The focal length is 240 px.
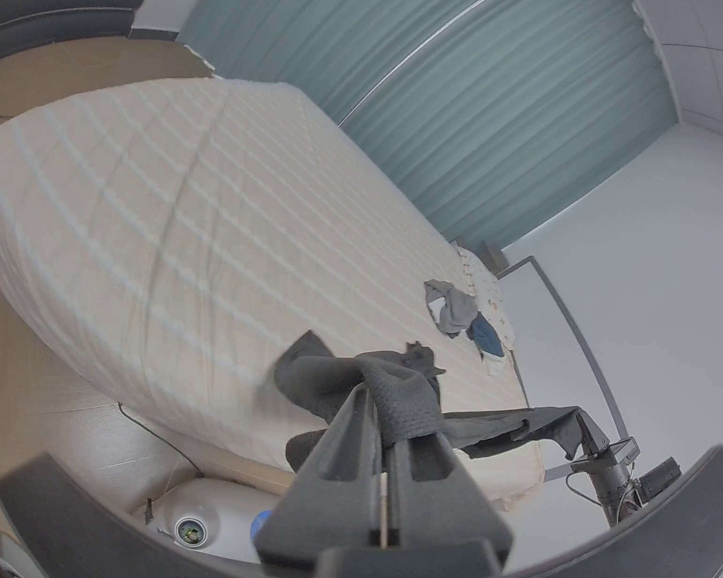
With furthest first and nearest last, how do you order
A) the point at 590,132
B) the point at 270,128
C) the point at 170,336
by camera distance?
the point at 590,132
the point at 270,128
the point at 170,336

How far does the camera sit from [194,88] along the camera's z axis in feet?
1.56

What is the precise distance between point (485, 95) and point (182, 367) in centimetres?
191.0

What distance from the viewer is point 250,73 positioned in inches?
48.95

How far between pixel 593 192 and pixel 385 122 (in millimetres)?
1800

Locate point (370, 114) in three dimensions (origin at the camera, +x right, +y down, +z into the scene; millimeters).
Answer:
(45, -1156, 1373)

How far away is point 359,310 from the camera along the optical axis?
57.6cm

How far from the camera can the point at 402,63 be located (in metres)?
1.12

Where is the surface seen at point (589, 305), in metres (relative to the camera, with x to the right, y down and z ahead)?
(1.333, 0.135, 1.077)

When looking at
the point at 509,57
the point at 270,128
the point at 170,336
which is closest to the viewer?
the point at 170,336

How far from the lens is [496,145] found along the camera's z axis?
1360 millimetres

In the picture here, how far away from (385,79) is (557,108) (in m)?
1.23

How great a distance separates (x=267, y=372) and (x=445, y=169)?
1.72 meters

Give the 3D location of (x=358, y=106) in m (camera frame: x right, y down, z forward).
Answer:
(-0.039, -1.205, 1.341)

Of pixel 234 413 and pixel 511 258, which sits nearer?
pixel 234 413

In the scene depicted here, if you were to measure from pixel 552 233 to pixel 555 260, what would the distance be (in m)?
0.30

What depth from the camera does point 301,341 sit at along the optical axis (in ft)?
1.33

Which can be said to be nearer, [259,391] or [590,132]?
[259,391]

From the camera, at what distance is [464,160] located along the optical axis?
4.864 ft

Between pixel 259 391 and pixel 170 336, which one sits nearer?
pixel 170 336

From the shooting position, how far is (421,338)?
71.4 cm

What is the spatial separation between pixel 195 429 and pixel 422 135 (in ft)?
5.90

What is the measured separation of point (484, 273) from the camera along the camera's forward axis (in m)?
1.50
